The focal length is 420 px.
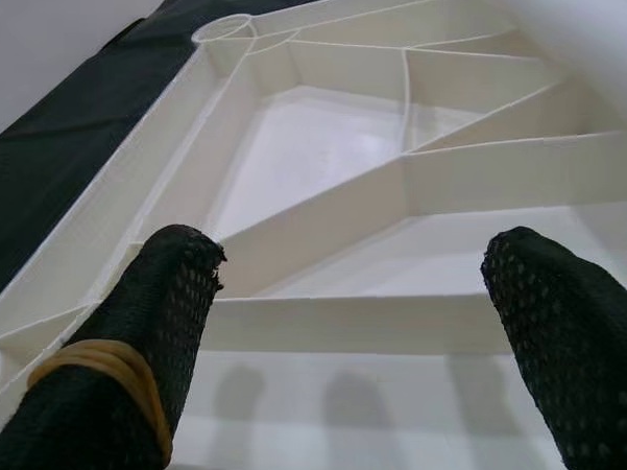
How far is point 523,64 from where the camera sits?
0.212 metres

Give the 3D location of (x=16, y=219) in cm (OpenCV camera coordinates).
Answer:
(-20.7, -1.1, 29.0)

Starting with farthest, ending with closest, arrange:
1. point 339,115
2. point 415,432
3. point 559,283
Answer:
point 339,115 > point 415,432 > point 559,283

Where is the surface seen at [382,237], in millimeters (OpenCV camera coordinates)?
(33, 1, 199)

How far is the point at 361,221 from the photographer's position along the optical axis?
19.7 centimetres

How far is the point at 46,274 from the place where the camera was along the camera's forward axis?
0.647 feet

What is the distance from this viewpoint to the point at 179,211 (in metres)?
0.232

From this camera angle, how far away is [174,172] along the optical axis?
0.241 metres

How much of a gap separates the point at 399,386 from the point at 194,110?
0.853 feet

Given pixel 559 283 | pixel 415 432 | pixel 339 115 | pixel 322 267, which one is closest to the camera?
pixel 559 283

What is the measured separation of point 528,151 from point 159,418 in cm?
17.1

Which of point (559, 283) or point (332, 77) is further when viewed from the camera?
point (332, 77)

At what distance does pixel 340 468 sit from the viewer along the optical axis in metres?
0.134

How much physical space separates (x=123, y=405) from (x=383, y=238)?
0.505 ft

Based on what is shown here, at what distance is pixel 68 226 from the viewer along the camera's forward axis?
0.212m

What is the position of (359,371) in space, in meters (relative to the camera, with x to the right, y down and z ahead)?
(0.017, 0.050, 0.156)

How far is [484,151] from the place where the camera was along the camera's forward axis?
0.179m

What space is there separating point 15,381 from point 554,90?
0.251 metres

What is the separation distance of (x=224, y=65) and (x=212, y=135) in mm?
113

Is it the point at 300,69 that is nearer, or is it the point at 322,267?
the point at 322,267

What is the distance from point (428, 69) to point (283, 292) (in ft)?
0.534

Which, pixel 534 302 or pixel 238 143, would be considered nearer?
pixel 534 302

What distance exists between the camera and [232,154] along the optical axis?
285 millimetres
